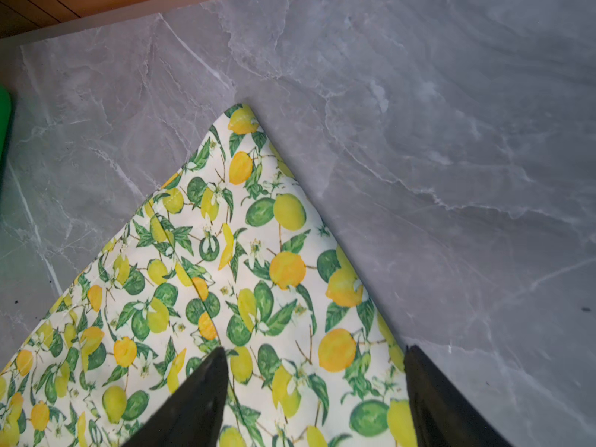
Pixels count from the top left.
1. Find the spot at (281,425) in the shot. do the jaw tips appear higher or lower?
In the shot, the jaw tips appear higher than the spot at (281,425).
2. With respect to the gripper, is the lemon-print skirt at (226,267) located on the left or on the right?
I'd say left.
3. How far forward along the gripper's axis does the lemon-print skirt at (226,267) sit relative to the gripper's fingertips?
3.5 inches or so.
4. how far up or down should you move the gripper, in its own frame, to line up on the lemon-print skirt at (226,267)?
Go 1.1 inches down.
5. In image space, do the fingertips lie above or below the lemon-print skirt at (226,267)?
The fingertips appear below the lemon-print skirt at (226,267) in the picture.
